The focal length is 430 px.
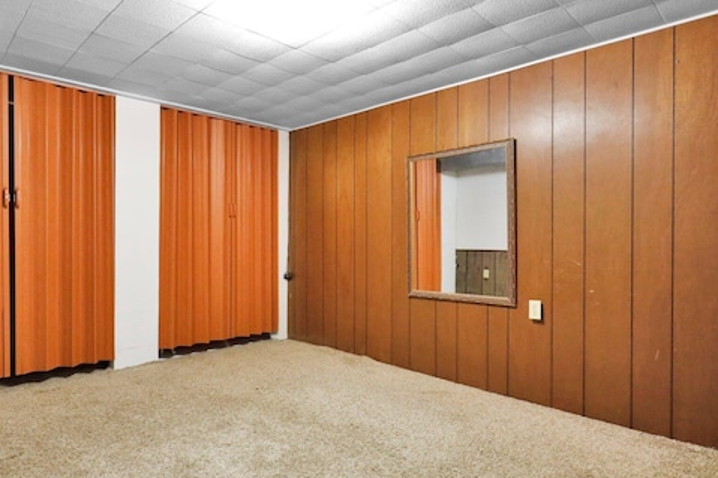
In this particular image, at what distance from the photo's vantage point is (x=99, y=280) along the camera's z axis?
3.23 m

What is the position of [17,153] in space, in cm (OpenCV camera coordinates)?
(-238, -60, 283)

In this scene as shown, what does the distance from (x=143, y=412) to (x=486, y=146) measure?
2.79 metres

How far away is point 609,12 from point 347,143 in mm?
2220

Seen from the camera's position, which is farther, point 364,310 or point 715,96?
point 364,310

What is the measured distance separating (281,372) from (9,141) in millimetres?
2546

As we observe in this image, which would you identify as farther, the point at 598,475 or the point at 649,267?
the point at 649,267

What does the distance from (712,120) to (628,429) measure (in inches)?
65.9

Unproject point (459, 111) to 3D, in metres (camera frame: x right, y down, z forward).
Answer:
(0.72, -0.93, 3.25)

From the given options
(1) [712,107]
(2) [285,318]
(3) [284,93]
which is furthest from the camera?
(2) [285,318]

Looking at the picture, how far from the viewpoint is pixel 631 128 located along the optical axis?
8.40 feet

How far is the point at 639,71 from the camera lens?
2.53 meters

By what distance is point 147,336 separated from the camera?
3.49 meters

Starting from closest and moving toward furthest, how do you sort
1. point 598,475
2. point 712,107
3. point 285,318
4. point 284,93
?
1. point 598,475
2. point 712,107
3. point 284,93
4. point 285,318

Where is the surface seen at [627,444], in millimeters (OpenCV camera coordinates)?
(1345, 1040, 2324)

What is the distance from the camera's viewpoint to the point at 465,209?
3.33 metres

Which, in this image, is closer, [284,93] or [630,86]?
[630,86]

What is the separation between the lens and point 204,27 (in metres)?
2.31

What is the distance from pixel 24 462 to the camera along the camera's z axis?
6.03 feet

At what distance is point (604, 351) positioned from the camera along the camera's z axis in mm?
2634

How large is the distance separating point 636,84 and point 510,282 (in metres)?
1.34

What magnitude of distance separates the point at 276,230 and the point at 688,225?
3307mm

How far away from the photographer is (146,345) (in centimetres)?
348
